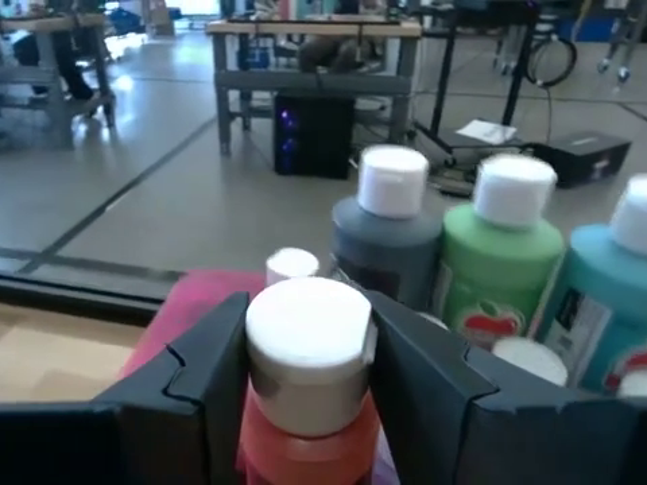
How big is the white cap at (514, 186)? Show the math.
Physical size ≈ 3.1 cm
Opposite edges: (505, 225), (522, 156)
Size in the image = √((522 - 505)² + (225 - 156)²) = 71 px
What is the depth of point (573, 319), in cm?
17.8
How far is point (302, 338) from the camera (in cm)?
8.4
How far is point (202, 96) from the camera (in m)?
4.329
